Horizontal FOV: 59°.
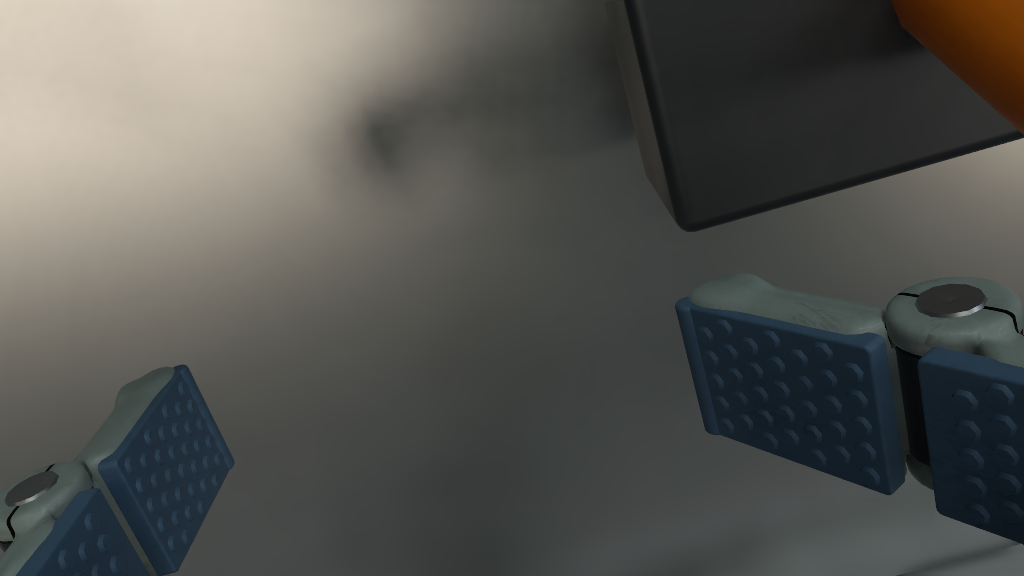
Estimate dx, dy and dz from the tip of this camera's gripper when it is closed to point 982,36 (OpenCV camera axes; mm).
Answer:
(87, -57, -1)

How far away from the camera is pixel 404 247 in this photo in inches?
11.85

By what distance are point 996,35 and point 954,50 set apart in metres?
0.012

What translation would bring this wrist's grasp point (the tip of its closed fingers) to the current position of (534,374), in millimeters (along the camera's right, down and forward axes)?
(6, 20, 149)

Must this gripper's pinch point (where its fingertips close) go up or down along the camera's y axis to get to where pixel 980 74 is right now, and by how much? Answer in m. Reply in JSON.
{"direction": "up", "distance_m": 0.051}

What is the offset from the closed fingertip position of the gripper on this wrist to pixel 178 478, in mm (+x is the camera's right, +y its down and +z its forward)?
(-62, 24, -7)

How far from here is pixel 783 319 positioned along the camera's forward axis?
127mm

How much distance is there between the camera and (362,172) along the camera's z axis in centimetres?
29.1

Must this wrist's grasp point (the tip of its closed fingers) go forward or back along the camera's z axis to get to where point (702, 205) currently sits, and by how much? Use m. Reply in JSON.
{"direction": "forward", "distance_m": 0.048}

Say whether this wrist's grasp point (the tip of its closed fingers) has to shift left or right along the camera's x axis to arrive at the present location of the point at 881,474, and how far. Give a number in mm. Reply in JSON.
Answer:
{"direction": "right", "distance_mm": 49}

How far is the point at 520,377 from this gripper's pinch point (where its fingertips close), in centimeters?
15.1

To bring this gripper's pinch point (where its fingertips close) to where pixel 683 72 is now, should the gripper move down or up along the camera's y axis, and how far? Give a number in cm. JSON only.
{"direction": "up", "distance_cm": 5.9}

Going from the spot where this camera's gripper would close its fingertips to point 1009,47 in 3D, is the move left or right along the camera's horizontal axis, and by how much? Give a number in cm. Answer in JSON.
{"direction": "right", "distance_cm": 8.8}

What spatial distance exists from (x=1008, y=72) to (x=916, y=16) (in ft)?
0.112

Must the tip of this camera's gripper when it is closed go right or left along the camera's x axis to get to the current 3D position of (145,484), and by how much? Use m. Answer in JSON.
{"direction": "left", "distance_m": 0.063}

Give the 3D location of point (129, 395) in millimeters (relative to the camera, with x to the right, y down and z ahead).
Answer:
(-71, 20, 169)

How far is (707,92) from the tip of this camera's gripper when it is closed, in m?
0.080

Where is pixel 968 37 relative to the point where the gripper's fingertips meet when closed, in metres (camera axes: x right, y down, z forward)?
(0.087, -0.058, 0.004)

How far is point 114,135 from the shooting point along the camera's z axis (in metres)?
0.283
